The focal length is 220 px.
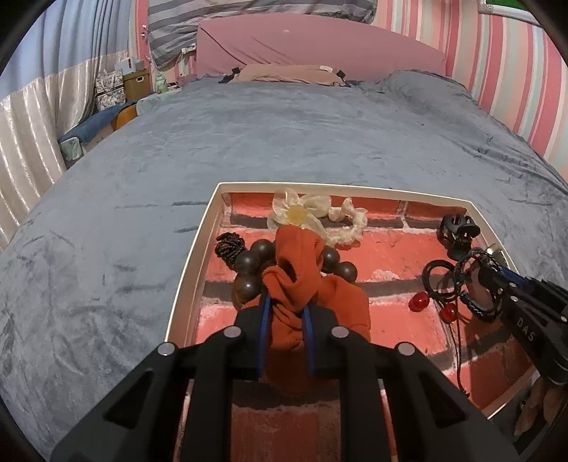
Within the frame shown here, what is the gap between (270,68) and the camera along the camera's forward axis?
3.826 ft

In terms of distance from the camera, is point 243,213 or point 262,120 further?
point 262,120

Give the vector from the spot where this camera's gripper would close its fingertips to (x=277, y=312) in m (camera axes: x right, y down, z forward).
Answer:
(-0.003, 0.002, -0.034)

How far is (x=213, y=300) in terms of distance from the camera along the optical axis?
0.513ft

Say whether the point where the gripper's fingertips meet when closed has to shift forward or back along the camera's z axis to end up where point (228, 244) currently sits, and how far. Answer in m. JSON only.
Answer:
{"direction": "forward", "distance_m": 0.050}

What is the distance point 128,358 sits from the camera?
0.370 ft

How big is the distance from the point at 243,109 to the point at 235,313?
0.57 metres

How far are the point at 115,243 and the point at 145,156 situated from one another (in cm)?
23.5

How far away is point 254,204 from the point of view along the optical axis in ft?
0.73

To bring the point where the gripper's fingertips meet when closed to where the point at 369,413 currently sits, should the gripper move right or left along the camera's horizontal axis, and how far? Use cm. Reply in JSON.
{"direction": "right", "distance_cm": 2.2}

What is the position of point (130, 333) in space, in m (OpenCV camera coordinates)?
(-0.122, 0.079, 0.128)

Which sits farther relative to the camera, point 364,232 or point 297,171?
point 297,171

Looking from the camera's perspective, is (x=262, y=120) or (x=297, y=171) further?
(x=262, y=120)

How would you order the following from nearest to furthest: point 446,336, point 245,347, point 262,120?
1. point 245,347
2. point 446,336
3. point 262,120

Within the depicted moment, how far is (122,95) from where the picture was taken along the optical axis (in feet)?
3.65

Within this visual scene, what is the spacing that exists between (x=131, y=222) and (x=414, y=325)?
1.014 feet

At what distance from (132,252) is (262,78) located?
125.1 centimetres

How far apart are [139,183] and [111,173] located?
4.30 inches

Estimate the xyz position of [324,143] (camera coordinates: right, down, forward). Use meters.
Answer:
(0.073, -0.165, 0.376)

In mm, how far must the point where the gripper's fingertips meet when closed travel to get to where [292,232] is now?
38

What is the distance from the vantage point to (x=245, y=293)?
0.437 ft

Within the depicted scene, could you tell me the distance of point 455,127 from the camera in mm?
583

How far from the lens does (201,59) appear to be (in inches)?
46.04

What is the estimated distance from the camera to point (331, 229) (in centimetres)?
20.1

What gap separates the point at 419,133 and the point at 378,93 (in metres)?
0.73

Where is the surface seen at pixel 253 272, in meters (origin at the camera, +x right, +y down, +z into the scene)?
(-0.021, 0.027, 0.147)

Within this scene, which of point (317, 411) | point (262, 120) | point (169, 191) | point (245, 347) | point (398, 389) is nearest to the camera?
point (398, 389)
